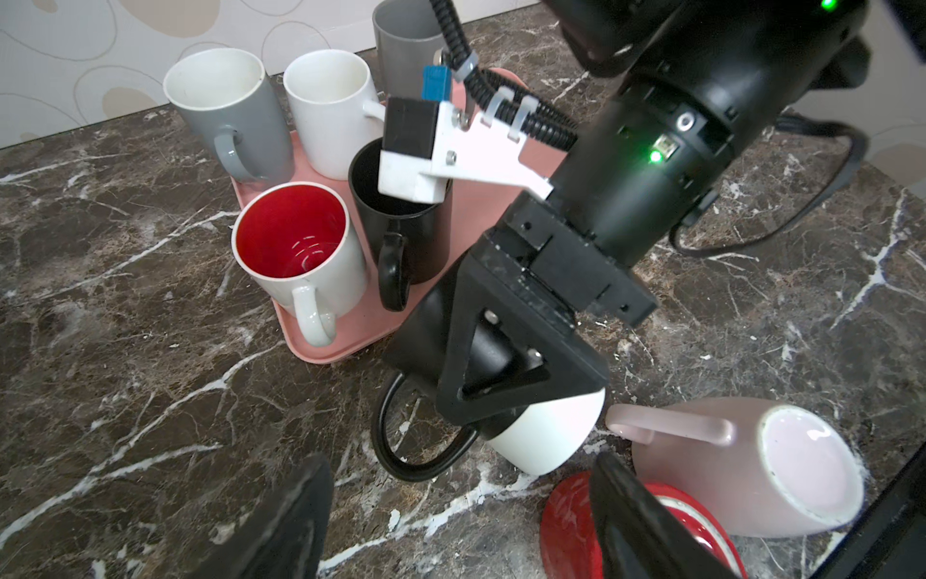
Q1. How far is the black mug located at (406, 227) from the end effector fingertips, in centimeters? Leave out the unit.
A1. 17.5

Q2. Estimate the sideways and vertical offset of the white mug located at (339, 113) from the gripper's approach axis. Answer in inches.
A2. left by 4.2 and up by 3.5

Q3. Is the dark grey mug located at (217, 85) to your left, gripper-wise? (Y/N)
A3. Y

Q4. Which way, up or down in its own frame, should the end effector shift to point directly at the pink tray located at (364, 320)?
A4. down

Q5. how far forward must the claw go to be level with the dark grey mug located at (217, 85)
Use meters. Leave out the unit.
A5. 0.291

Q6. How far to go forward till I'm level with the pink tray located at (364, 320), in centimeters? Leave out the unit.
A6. 19.3

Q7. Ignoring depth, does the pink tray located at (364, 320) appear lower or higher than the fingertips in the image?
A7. higher

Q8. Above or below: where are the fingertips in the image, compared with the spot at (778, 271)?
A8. below

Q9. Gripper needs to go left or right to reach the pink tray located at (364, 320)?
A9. left

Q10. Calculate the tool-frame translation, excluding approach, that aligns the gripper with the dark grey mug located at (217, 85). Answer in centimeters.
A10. left by 22.2 and up by 11.2

